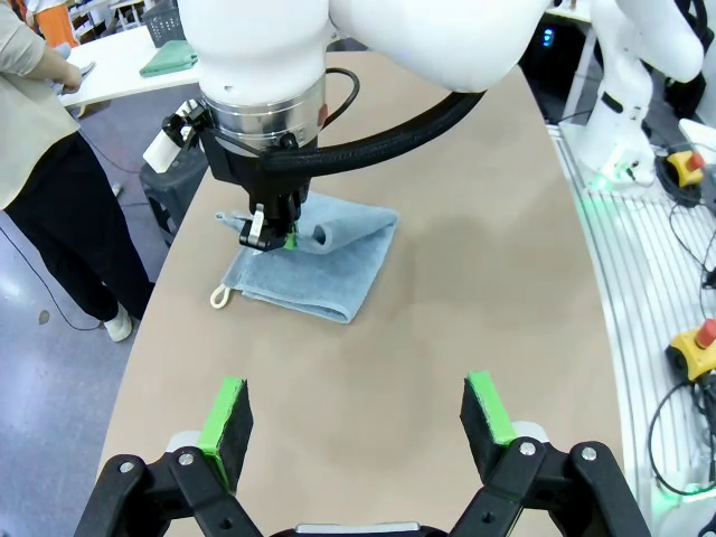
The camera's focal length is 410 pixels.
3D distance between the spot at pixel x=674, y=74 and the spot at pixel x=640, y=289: 410 millimetres
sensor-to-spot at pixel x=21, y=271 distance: 1707 millimetres
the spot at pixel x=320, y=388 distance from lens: 427 millimetres
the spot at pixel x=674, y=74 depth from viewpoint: 501 millimetres
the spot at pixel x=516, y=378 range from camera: 419 millimetres
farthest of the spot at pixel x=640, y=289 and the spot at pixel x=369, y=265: The spot at pixel x=640, y=289
